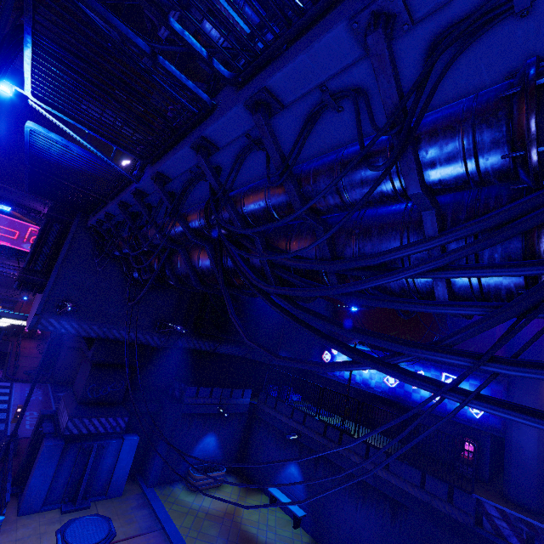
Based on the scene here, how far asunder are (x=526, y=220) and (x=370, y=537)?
1566 cm

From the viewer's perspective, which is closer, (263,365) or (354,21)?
(354,21)

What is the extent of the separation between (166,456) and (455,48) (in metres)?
19.3

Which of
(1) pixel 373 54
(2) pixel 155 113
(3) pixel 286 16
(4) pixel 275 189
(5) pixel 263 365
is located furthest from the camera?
(5) pixel 263 365

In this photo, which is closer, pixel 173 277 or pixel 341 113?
pixel 341 113

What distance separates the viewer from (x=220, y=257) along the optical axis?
6.73 m

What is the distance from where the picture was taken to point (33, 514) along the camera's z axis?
11.3m

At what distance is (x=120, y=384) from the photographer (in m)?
14.4

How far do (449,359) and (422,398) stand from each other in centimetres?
1878

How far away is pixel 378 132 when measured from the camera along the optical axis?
2.39 m

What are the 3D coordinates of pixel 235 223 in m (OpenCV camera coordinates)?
(-0.66, -0.87, 4.95)

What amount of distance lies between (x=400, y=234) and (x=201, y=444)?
18.1 metres

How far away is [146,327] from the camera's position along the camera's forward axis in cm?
1423

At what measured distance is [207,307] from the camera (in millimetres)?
17219

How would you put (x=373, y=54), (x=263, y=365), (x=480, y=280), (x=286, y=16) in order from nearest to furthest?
(x=373, y=54) → (x=286, y=16) → (x=480, y=280) → (x=263, y=365)

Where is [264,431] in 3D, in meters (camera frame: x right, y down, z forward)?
(-0.48, 10.51, 17.94)

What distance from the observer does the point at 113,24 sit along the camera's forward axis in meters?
3.17

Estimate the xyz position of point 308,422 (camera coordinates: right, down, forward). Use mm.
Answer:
(2120, 8853, 15961)

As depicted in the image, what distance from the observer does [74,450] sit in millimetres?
12414

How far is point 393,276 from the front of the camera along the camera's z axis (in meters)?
3.10

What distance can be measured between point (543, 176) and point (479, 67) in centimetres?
116

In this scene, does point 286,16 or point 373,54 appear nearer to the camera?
point 373,54

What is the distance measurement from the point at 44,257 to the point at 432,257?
14.7 meters
